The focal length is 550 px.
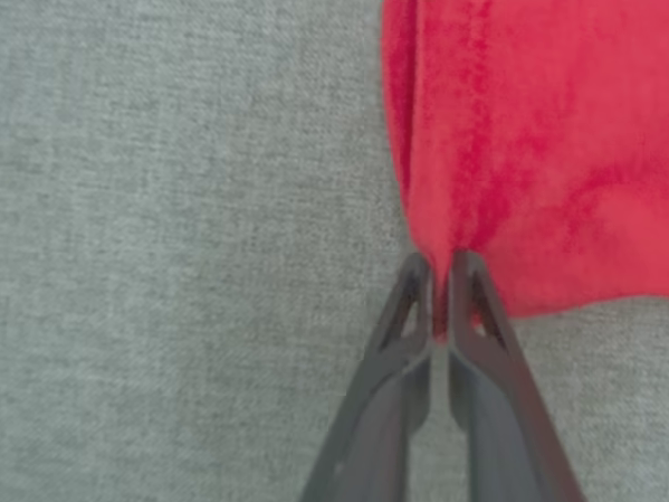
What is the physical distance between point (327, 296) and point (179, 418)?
34mm

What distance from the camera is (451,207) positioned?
97 mm

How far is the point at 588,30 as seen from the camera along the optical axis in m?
0.096

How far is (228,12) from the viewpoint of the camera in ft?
0.350

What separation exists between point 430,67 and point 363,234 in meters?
0.033

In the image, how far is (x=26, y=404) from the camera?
11.1 centimetres

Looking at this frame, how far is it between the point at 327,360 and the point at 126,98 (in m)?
0.062

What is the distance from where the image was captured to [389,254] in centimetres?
10.2

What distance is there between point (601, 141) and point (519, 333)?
0.039 metres

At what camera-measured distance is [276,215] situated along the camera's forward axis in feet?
0.344

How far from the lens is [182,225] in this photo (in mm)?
107

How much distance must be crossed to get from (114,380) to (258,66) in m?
0.063

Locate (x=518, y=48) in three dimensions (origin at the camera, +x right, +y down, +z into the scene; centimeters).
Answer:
(3.5, -3.9, 9.8)

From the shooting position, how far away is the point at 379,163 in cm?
10.2

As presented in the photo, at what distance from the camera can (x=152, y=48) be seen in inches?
4.26

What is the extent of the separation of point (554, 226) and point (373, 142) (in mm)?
37

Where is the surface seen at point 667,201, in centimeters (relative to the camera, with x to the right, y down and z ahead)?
(6.2, -0.9, 9.4)

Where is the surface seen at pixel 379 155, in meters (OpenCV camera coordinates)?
(0.008, -0.018, 0.102)
